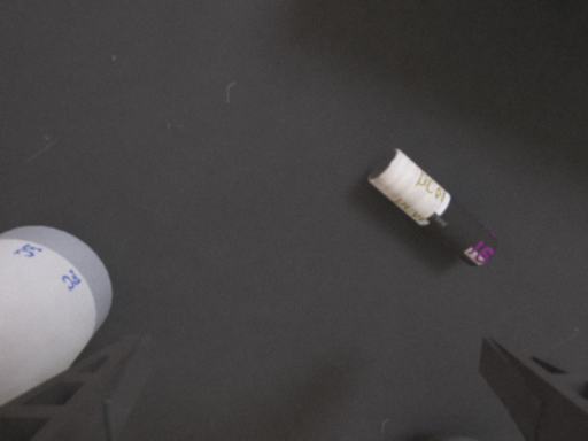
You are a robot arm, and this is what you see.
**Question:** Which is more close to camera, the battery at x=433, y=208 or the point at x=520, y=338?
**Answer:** battery at x=433, y=208

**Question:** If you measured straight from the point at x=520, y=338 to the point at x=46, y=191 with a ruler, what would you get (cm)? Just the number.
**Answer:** 19.3

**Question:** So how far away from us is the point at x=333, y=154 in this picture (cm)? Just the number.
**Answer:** 14.9

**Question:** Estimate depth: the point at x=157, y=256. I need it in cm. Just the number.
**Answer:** 15.8

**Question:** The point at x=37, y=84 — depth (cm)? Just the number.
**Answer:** 13.9

